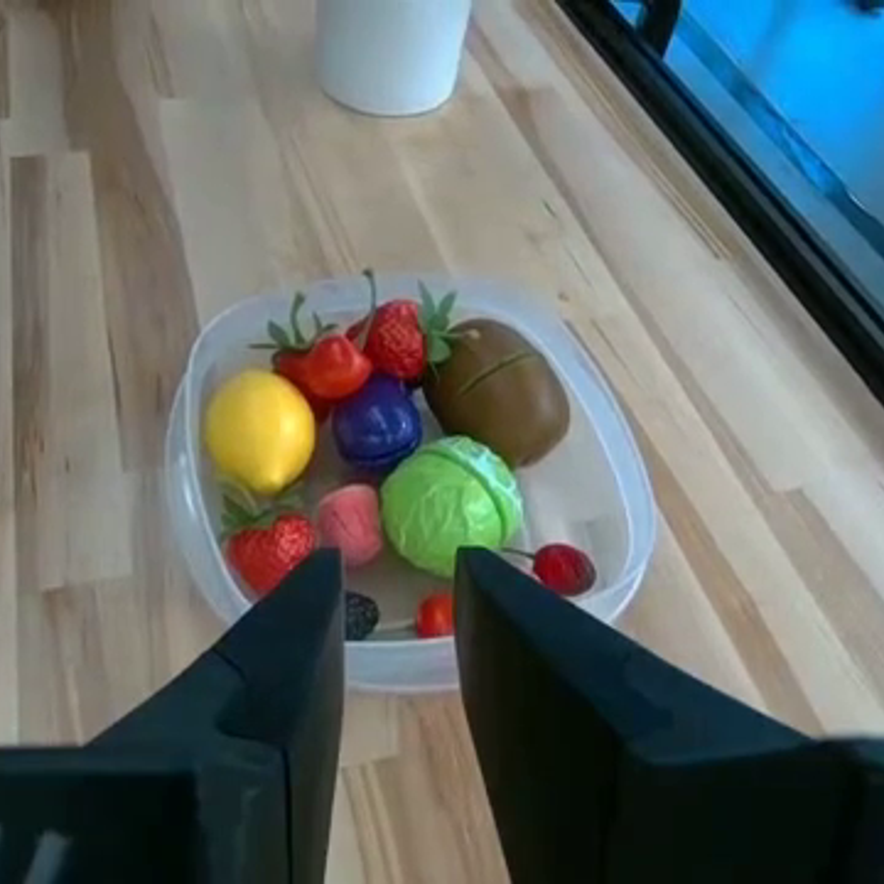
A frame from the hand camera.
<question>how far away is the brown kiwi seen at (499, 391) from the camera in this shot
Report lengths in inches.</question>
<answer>It's roughly 12.2 in from the lens.</answer>
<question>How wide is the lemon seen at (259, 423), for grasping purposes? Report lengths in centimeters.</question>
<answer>Approximately 4.7 cm.</answer>
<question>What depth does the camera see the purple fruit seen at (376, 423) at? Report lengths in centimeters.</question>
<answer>Its depth is about 31.2 cm.</answer>
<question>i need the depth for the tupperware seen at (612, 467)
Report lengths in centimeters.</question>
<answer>Somewhere near 35.6 cm.</answer>
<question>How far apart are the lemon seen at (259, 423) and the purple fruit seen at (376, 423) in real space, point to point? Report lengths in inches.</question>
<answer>Roughly 1.8 in.</answer>
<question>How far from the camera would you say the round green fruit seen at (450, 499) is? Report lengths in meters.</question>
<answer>Maybe 0.289 m.</answer>
